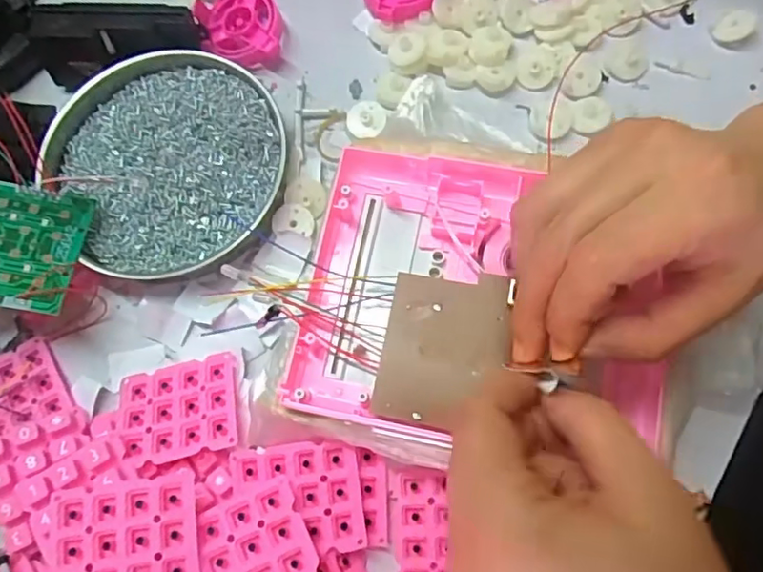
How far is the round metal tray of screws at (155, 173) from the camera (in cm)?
34.0
